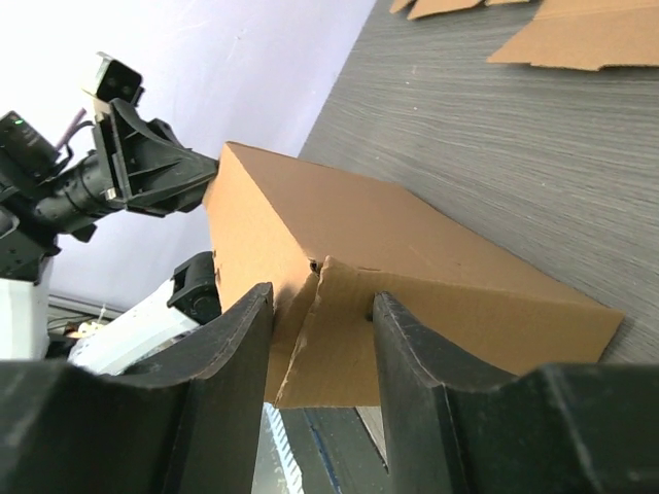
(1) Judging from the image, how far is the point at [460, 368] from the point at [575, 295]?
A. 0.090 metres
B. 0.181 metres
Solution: B. 0.181 metres
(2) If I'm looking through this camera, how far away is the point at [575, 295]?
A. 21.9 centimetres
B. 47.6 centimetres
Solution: A. 21.9 centimetres
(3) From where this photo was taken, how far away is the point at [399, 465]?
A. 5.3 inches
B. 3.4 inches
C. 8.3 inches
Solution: B. 3.4 inches
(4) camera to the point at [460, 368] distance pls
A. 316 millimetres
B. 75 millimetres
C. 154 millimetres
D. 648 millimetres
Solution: B. 75 millimetres
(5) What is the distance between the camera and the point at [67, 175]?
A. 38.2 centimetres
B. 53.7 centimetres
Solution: A. 38.2 centimetres
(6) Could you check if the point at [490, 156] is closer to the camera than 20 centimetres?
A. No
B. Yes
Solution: A. No
